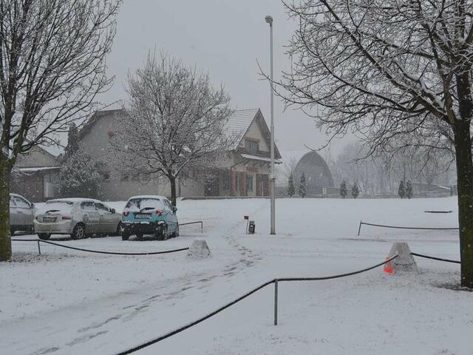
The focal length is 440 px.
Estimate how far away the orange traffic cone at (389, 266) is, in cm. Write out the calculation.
Opposite edges: (389, 258), (388, 274)
Actual size ≈ 35.1 cm
Size in pixels = sqrt((389 - 388)^2 + (274 - 258)^2) = 16 px
Depth = focal length * actual size / size in pixels = 440 * 35.1 / 16 = 965.2 cm
